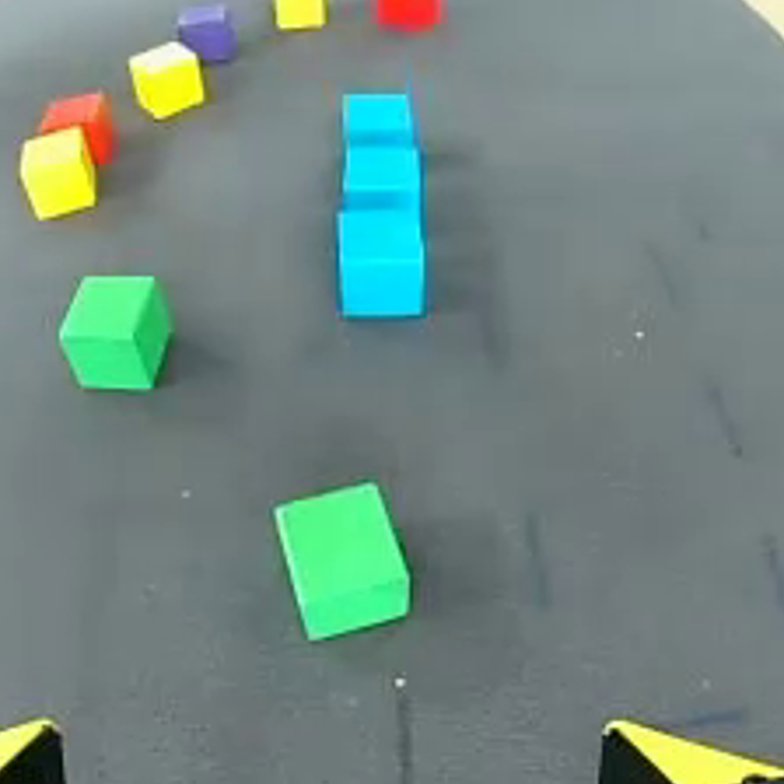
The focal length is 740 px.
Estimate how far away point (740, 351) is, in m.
0.267
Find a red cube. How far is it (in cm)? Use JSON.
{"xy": [82, 113], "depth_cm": 32.6}
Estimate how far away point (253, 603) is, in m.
0.220
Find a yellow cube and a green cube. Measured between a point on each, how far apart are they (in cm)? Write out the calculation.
Yellow cube: pixel (169, 78), depth ≈ 35.3 cm
Green cube: pixel (341, 544), depth ≈ 19.7 cm
Difference across the image ≈ 25.4 cm
Depth difference = 35.3 - 19.7 = 15.6 cm
Straight-line distance = sqrt(difference across the image^2 + depth difference^2) = sqrt(25.4^2 + 15.6^2) = 29.8 cm
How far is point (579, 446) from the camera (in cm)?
24.6
